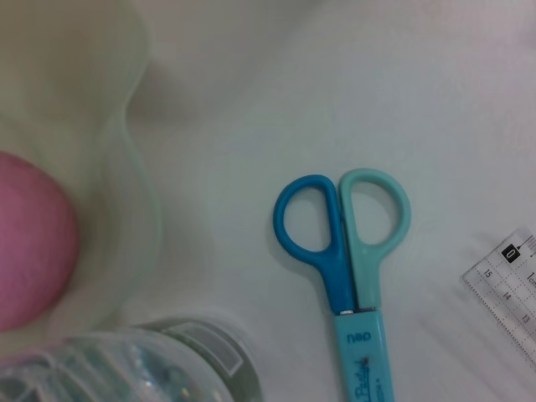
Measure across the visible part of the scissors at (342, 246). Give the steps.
Physical size ~ 7.3 cm
Opposite edges: (342, 178), (342, 367)
Apparent size = 367 - 178 = 189 px
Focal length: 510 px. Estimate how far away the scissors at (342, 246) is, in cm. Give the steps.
Depth = focal length * physical size / apparent size = 510 * 7.3 / 189 = 19.7 cm
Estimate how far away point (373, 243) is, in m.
0.203
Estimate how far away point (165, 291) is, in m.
0.206
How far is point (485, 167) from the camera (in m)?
0.205
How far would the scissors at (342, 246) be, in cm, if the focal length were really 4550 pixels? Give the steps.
Depth = focal length * physical size / apparent size = 4550 * 7.3 / 189 = 175.7 cm
